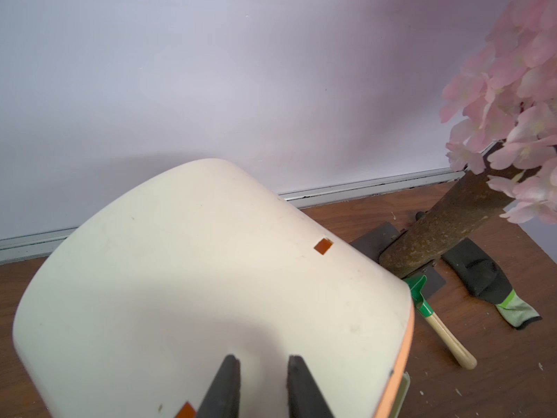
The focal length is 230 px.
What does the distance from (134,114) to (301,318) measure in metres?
0.281

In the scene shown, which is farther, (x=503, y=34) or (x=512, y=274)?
(x=512, y=274)

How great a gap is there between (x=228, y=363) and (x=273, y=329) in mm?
32

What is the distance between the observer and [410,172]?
0.593 m

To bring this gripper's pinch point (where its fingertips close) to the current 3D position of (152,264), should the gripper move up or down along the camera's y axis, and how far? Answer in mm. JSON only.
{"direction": "up", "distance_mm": 28}

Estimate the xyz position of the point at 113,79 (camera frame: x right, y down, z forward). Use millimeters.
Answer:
(-170, -123, 238)

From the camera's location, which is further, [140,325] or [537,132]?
[537,132]

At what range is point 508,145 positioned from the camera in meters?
0.206

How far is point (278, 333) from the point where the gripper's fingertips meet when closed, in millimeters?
21

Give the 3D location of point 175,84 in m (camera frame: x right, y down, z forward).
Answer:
(-0.116, -0.128, 0.263)

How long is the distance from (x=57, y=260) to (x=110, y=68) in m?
0.192

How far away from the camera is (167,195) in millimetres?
164

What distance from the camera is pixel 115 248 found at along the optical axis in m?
0.132

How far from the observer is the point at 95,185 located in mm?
315

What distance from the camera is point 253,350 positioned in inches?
4.06

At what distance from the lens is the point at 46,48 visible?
7.96 inches

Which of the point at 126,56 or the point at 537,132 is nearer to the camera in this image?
the point at 537,132

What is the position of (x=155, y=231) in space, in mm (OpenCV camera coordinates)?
(-79, 14, 143)

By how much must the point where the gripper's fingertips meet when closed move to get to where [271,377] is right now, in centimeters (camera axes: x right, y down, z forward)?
(0.4, 1.1, 0.6)

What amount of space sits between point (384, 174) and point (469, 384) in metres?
0.379

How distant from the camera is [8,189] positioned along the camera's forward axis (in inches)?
10.81

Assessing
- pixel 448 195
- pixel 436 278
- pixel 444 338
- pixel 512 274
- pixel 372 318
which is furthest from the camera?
pixel 512 274

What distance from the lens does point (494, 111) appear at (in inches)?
8.23

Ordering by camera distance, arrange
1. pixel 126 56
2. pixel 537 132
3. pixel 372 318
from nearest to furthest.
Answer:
pixel 372 318 < pixel 537 132 < pixel 126 56

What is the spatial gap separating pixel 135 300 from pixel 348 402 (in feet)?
0.361

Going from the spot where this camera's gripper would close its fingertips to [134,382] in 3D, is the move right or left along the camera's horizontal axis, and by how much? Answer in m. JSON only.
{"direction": "left", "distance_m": 0.057}

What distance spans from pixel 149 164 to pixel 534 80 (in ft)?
1.267
